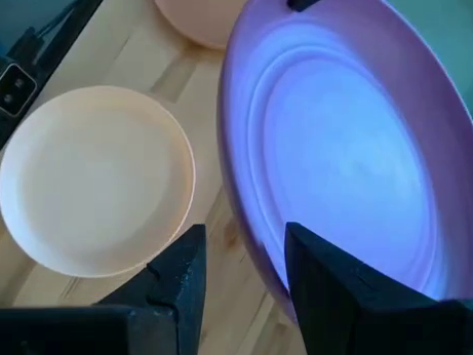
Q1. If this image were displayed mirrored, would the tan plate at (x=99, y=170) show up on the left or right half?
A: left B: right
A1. B: right

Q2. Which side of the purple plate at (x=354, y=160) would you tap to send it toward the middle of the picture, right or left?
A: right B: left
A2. A: right

